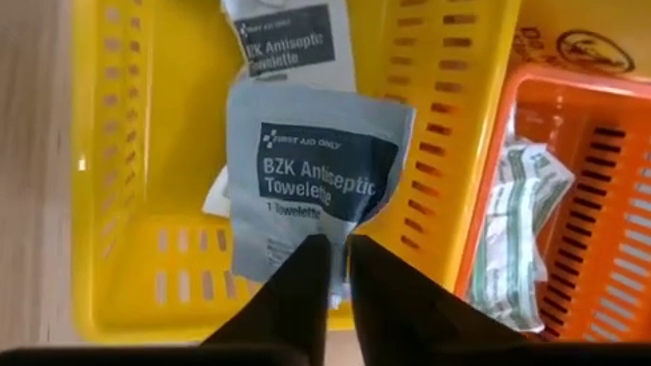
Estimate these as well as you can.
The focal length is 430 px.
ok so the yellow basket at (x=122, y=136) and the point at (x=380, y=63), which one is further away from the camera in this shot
point at (x=380, y=63)

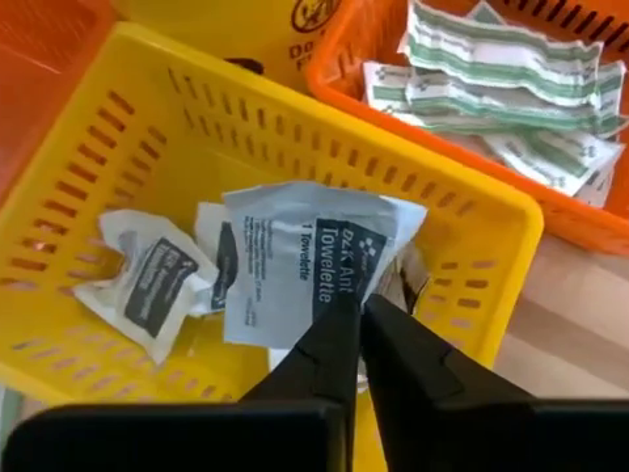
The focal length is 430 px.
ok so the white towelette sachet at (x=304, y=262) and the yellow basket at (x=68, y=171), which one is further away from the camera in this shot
yellow basket

